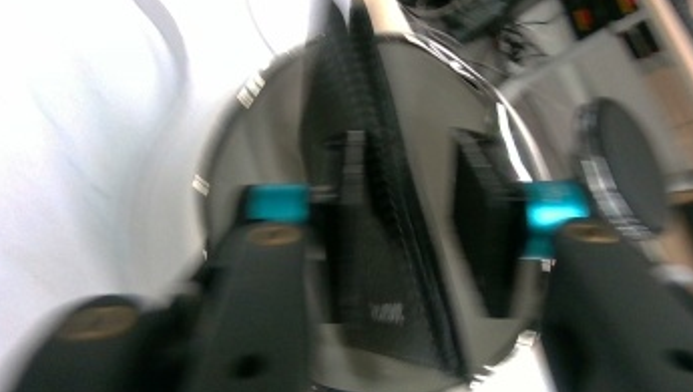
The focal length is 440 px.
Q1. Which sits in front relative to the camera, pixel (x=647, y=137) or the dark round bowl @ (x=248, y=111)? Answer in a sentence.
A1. Depth-wise, of pixel (x=647, y=137) and the dark round bowl @ (x=248, y=111), the nearer is the dark round bowl @ (x=248, y=111).

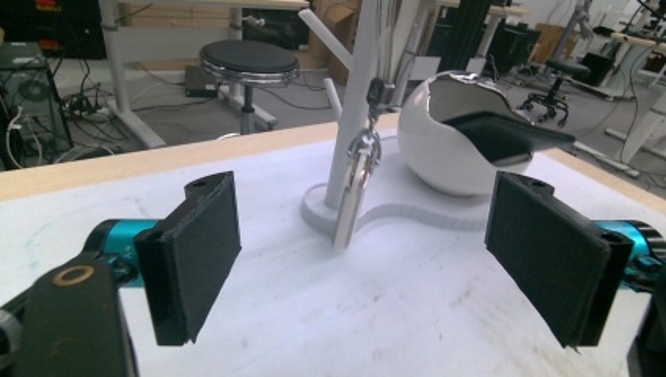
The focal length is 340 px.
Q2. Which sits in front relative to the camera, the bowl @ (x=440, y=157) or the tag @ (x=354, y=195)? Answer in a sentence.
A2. Depth-wise, of the bowl @ (x=440, y=157) and the tag @ (x=354, y=195), the nearer is the tag.

